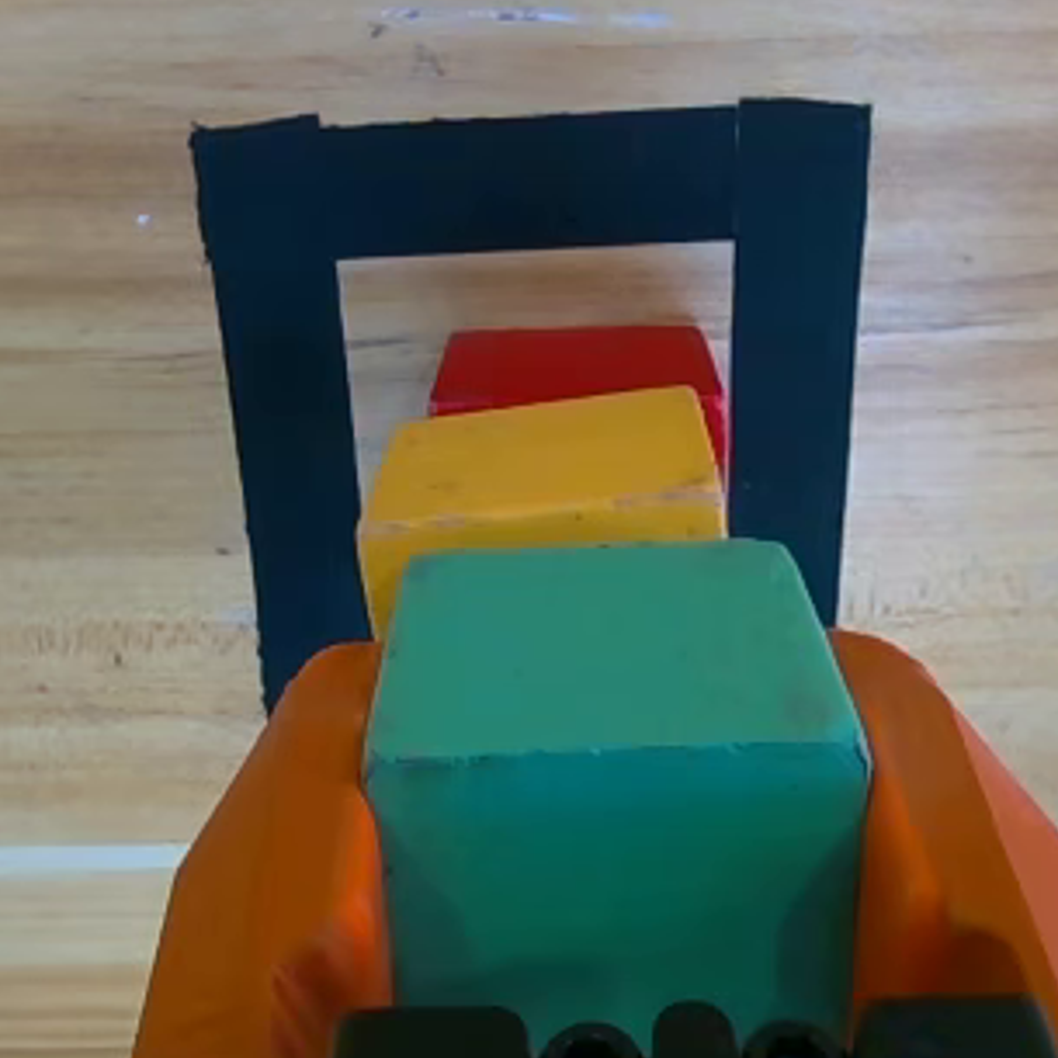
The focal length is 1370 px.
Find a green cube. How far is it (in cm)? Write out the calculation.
Position in the image: (615, 778)
Endpoints: (374, 808), (870, 783)
Span in the image = √((870 - 374)² + (808 - 783)²) = 497 px
True span ≈ 3.9 cm
Depth = focal length × true span / span in the image = 1370 × 3.9 / 497 = 10.8 cm
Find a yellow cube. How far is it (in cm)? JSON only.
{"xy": [546, 497], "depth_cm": 14.6}
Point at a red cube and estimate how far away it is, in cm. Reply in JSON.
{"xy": [581, 362], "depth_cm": 20.6}
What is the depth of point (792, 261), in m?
0.213
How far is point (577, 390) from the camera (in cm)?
19.4
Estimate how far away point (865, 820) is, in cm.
10.9
